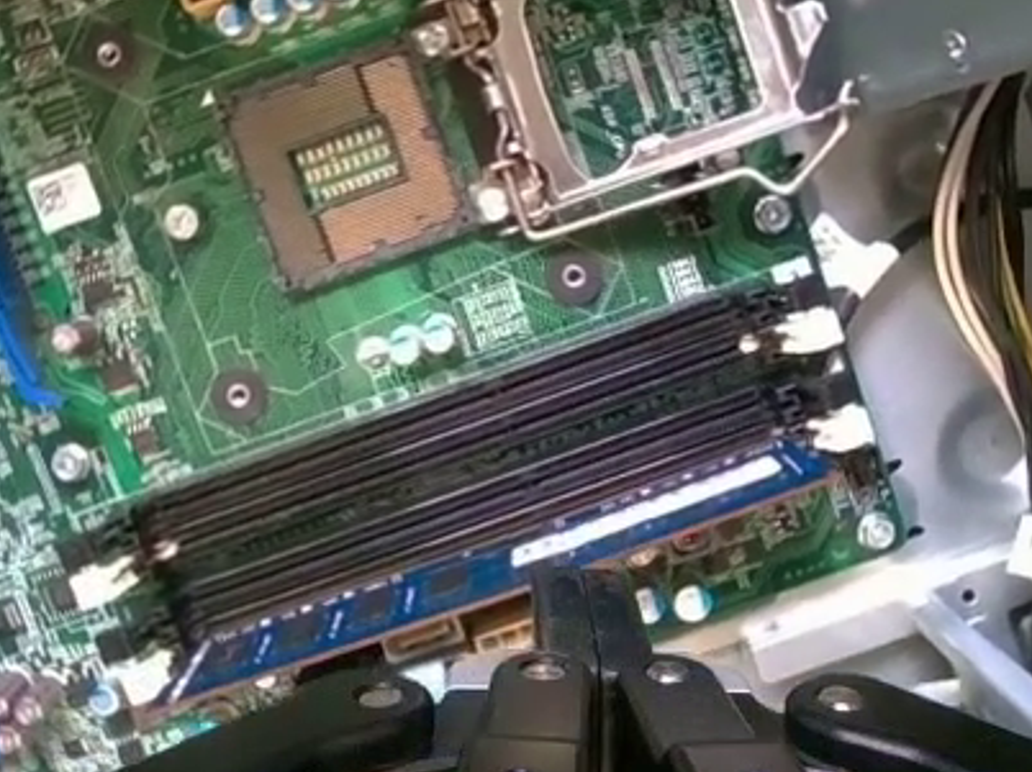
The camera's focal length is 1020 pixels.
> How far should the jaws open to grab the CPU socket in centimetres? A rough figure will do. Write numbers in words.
Four centimetres.
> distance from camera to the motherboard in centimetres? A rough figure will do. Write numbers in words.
Twenty-one centimetres.
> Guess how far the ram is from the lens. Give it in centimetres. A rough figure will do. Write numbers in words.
Nineteen centimetres.
